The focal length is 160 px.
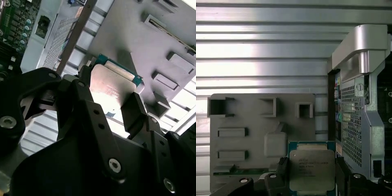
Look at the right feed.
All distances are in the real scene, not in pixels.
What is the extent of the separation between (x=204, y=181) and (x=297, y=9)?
419 mm

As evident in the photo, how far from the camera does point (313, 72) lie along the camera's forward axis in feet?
1.158

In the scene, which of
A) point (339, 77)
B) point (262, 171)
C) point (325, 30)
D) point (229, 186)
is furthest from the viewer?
point (325, 30)

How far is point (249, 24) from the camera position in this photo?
0.357 m

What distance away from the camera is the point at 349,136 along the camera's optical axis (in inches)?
9.95

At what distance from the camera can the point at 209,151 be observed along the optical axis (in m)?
0.345

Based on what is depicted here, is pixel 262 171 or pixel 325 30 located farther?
pixel 325 30

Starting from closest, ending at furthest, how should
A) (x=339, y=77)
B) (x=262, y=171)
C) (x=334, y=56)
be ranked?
(x=334, y=56) → (x=339, y=77) → (x=262, y=171)

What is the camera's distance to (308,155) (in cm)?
15.0

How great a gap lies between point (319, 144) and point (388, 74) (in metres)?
0.267

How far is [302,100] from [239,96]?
0.131 m

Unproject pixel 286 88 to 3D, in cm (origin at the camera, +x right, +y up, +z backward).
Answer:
(-1.6, 2.0, -35.1)

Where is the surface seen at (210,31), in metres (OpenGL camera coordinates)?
(-0.179, 0.144, -0.356)

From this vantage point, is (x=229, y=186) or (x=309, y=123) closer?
(x=229, y=186)

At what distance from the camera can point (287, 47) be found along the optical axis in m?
0.354

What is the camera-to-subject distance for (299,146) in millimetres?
153

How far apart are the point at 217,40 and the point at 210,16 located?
0.176 feet

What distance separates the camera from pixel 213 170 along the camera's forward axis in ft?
1.036

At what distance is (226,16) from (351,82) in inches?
11.89

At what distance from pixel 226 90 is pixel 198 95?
59 mm

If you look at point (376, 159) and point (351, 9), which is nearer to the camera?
point (376, 159)

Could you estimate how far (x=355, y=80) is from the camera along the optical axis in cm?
19.8

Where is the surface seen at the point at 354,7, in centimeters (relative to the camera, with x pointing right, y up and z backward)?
(13.6, 20.5, -35.9)
